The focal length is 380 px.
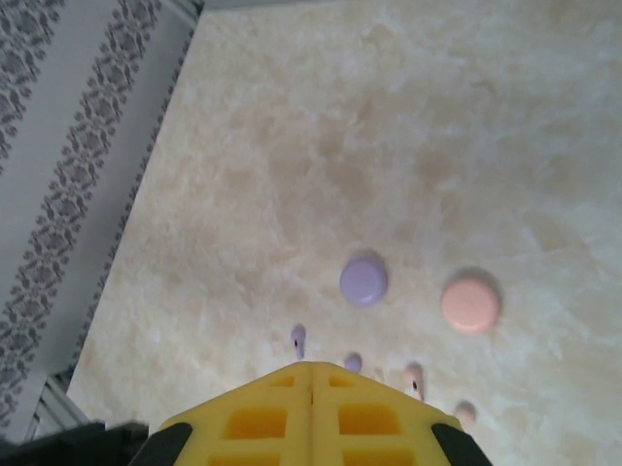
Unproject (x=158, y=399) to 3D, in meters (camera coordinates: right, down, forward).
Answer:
(-0.213, 0.228, 0.531)

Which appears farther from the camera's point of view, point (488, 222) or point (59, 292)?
point (59, 292)

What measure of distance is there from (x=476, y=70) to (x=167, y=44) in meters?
0.57

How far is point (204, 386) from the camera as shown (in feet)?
1.62

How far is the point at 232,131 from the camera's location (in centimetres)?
56.3

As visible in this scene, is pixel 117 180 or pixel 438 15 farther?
pixel 117 180

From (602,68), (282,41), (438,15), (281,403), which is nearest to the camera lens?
(281,403)

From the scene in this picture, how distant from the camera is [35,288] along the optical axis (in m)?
0.63

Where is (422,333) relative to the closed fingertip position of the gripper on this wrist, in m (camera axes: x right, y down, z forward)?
(0.106, 0.058, 0.275)

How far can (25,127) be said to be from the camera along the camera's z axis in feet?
1.85

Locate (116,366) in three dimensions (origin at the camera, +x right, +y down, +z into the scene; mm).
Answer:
(-306, 203, 594)

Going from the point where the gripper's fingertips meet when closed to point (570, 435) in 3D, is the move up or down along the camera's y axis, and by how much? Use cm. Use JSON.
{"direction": "down", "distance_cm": 12.0}

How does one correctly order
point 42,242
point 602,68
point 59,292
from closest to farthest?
point 602,68 < point 42,242 < point 59,292

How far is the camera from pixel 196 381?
50.2 centimetres

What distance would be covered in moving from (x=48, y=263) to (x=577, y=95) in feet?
2.51

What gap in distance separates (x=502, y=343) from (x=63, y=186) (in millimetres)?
671

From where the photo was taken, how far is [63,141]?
23.96 inches

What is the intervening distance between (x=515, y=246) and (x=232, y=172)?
1.222 feet

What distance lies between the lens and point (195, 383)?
50.2 cm

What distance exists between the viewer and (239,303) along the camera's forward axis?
491 millimetres

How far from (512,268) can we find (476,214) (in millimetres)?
60

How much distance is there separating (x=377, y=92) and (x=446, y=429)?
1.439 ft

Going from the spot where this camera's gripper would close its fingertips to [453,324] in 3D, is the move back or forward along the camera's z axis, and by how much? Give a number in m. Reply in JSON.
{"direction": "forward", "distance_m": 0.250}

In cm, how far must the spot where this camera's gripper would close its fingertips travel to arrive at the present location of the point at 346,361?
32.1

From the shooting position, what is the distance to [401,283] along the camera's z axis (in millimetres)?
388

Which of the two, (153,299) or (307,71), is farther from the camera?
(153,299)

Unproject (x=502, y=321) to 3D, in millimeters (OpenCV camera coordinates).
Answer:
(169, 75, 335)
